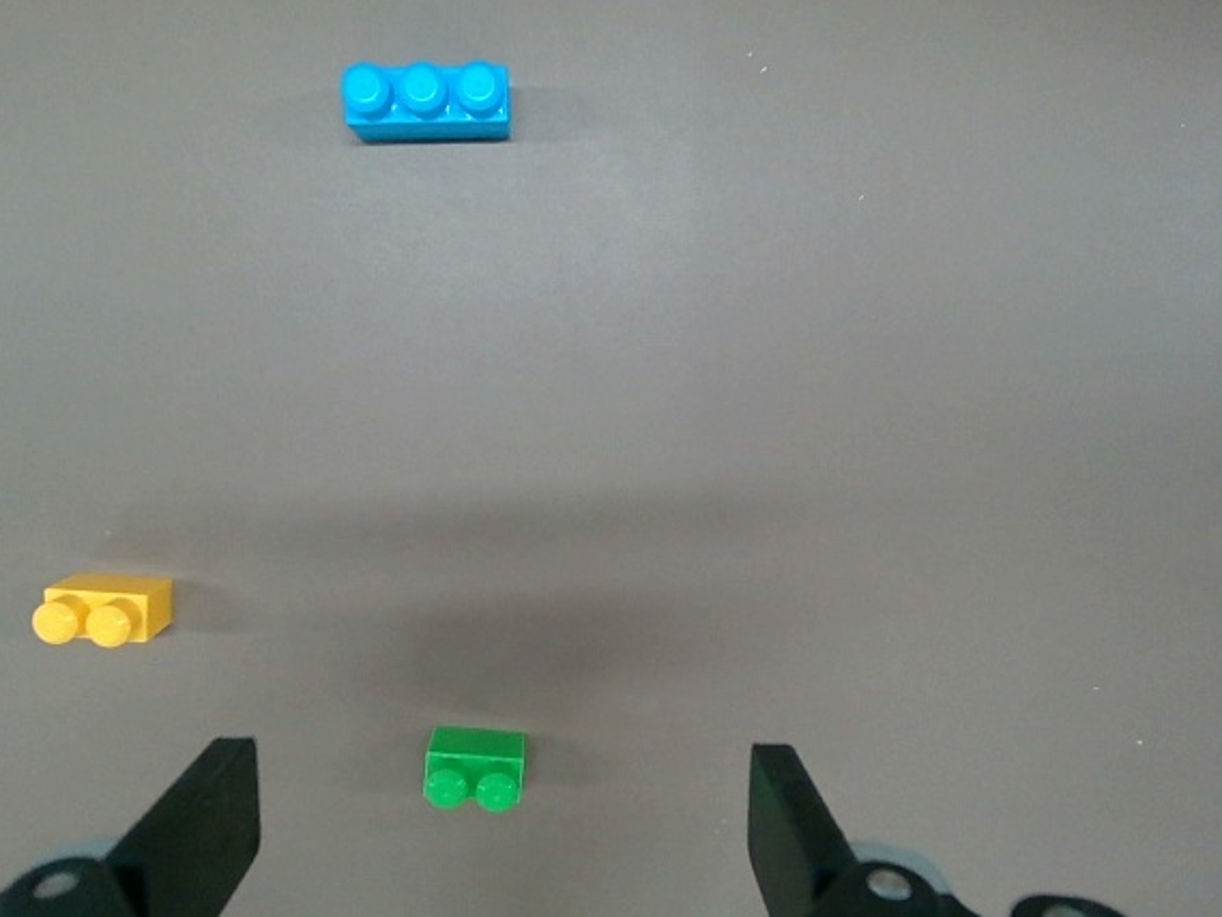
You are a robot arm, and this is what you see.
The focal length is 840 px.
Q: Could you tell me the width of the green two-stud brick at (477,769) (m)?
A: 0.064
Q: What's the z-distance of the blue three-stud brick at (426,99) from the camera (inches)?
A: 18.2
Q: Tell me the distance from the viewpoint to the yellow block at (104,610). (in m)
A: 0.494
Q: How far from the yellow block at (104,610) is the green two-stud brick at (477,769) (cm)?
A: 24.7
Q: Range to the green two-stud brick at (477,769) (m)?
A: 0.528
